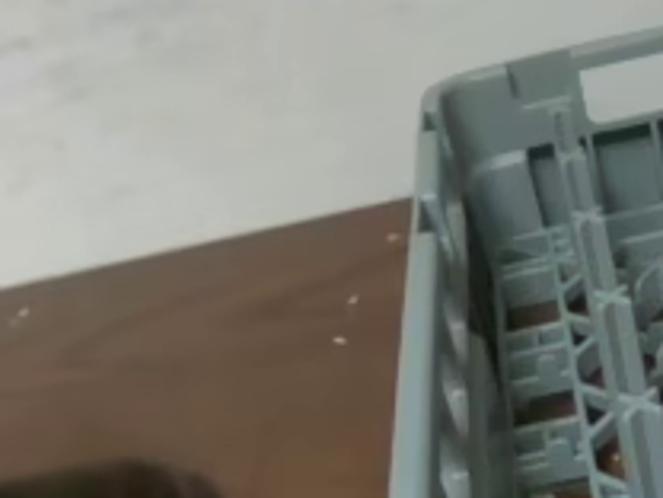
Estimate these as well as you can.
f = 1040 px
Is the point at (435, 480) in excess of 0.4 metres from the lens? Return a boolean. false
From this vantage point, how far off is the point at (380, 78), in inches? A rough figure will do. 23 inches
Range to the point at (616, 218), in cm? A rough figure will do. 48 centimetres
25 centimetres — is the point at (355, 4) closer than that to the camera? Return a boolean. false
